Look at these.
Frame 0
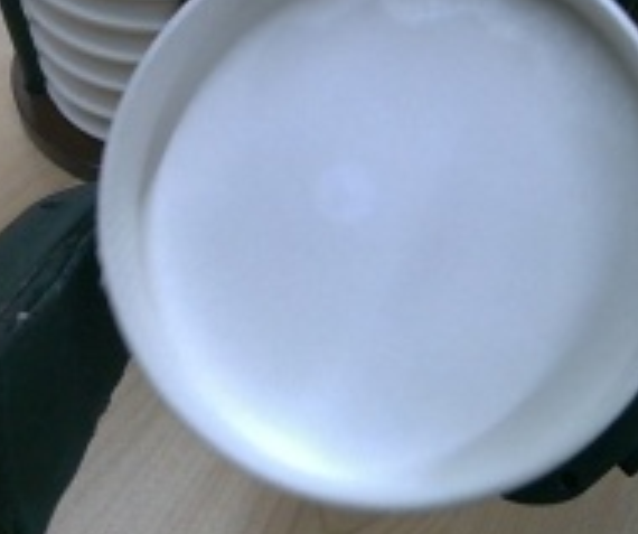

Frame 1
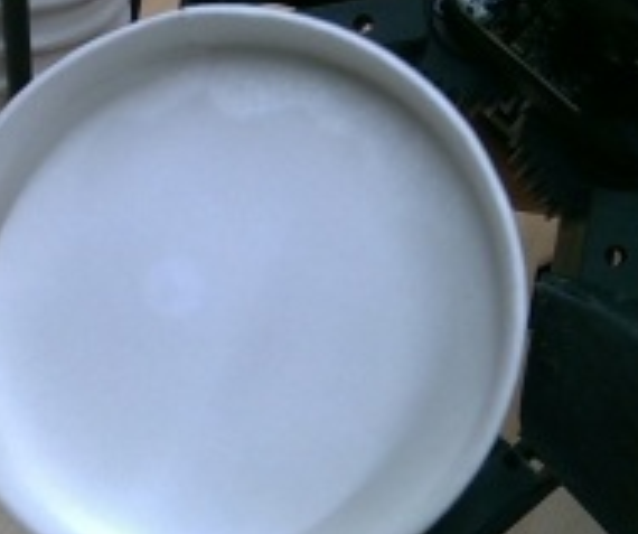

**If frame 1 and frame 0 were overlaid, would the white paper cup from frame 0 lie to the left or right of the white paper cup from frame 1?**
Right.

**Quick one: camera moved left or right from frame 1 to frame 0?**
Left.

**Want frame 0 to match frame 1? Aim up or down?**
Up.

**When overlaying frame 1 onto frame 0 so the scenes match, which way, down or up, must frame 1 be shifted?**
Up.

